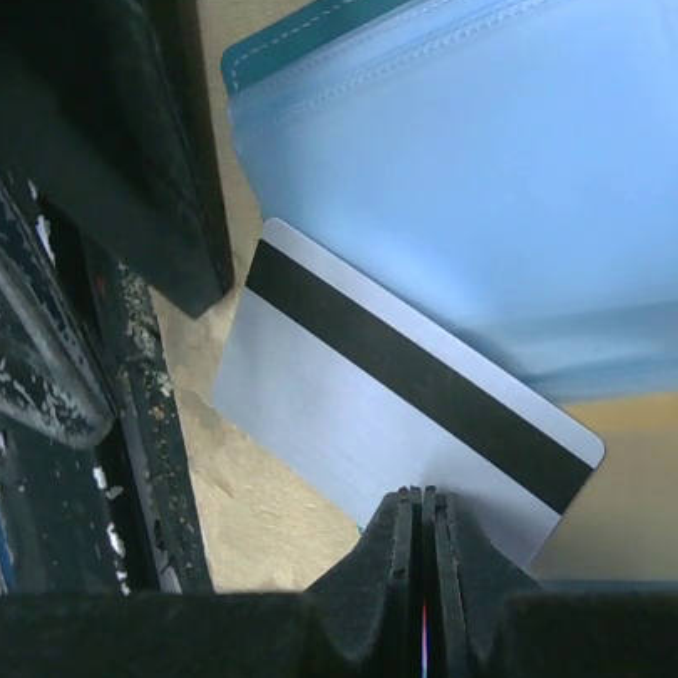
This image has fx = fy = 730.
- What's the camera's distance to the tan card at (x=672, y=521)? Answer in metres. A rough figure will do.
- Approximately 0.13 m.
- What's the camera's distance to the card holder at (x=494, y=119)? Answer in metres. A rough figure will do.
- Approximately 0.13 m.
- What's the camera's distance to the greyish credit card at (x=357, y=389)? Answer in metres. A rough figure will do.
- Approximately 0.16 m.
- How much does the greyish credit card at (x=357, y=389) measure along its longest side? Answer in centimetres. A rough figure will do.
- I make the greyish credit card at (x=357, y=389) about 9 cm.
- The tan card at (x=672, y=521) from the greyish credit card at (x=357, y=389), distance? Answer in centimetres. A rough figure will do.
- Roughly 7 cm in a straight line.
